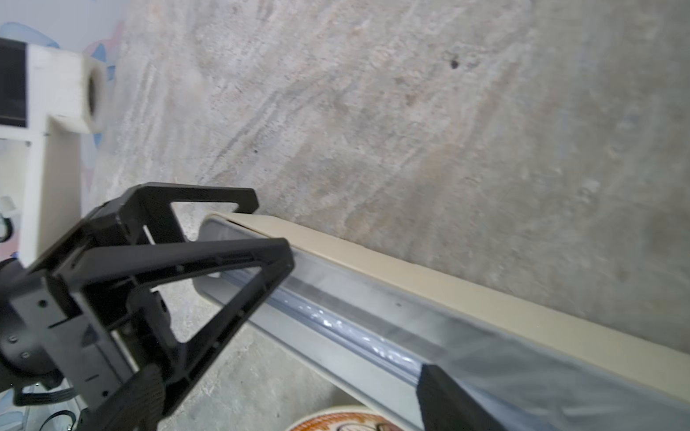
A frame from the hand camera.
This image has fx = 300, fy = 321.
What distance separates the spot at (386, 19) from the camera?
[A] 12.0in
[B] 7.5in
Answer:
[B] 7.5in
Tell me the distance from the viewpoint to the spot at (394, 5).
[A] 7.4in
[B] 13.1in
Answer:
[A] 7.4in
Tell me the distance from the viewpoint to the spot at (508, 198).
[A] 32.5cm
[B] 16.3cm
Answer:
[B] 16.3cm
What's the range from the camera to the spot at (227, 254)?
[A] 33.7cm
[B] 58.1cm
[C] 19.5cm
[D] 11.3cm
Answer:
[D] 11.3cm
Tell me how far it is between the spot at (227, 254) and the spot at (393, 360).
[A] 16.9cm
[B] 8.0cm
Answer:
[B] 8.0cm
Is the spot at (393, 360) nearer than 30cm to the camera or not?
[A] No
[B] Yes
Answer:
[B] Yes
